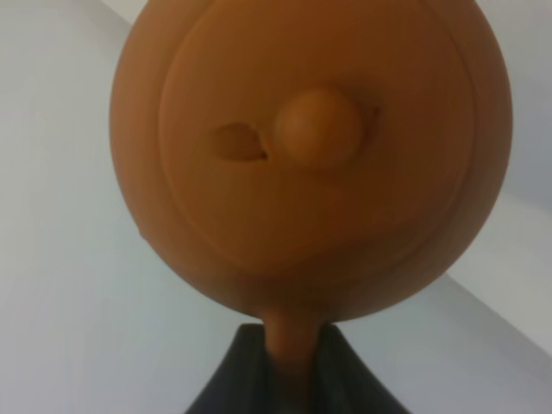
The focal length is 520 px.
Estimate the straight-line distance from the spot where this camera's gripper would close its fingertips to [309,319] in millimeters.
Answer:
26

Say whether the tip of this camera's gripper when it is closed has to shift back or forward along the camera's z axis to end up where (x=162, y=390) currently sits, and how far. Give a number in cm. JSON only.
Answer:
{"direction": "forward", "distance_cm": 21.3}

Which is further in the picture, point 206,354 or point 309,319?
point 206,354

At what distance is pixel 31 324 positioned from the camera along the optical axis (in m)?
0.344

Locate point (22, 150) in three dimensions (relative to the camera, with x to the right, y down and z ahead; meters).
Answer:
(-0.181, -0.042, 0.370)

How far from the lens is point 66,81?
37.9cm

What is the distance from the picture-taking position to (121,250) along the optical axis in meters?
0.357

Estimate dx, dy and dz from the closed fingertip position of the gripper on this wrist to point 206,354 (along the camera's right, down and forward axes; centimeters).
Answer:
(-5.2, 6.4, 21.8)

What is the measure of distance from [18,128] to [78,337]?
0.153 m

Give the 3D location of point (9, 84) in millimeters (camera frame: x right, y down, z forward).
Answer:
(-194, -91, 379)

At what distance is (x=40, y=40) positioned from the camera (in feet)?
1.264

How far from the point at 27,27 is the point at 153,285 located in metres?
0.214

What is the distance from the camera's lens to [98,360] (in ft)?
1.120

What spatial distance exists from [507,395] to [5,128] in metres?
0.378

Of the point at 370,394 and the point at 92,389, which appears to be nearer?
the point at 370,394

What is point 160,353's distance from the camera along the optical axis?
34.2 centimetres

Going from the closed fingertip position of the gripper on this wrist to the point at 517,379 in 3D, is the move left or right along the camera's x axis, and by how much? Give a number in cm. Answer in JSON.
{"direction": "right", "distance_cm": 14.2}

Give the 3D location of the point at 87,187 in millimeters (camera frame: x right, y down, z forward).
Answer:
(-134, -16, 365)

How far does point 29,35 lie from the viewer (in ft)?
1.267

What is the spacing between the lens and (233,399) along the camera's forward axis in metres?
0.086

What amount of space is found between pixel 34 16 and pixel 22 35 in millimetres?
17

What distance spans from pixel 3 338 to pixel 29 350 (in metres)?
0.020

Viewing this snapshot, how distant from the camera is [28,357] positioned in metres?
0.342

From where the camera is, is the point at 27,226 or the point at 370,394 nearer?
the point at 370,394
